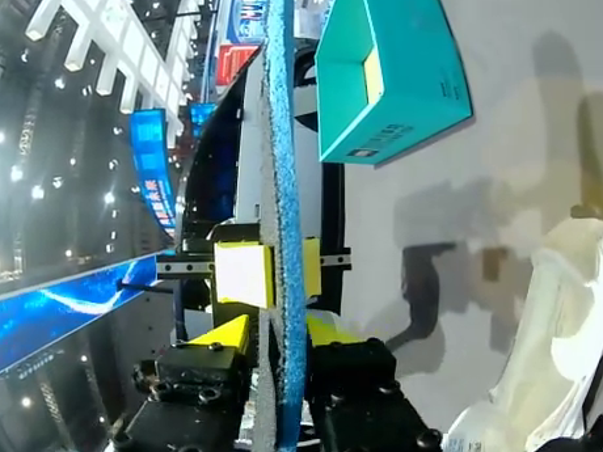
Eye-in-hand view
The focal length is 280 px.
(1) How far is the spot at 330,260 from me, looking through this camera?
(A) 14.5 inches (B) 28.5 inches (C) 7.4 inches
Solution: C
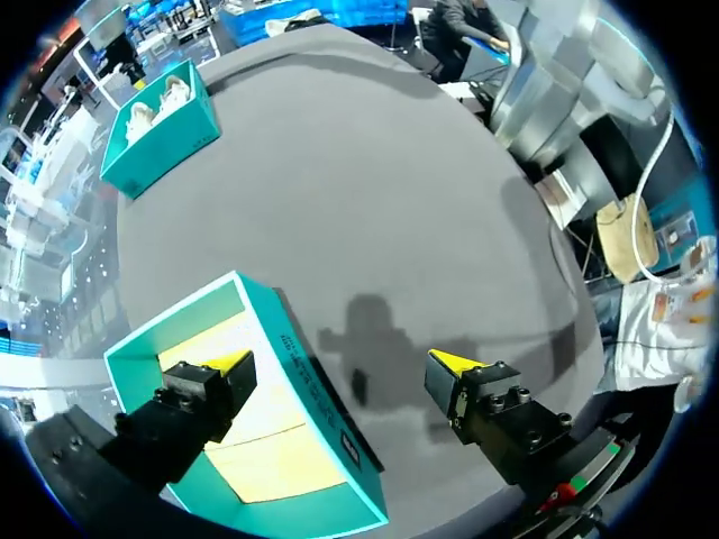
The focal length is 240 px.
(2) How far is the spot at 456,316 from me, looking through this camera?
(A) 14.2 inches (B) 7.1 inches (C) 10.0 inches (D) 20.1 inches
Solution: A
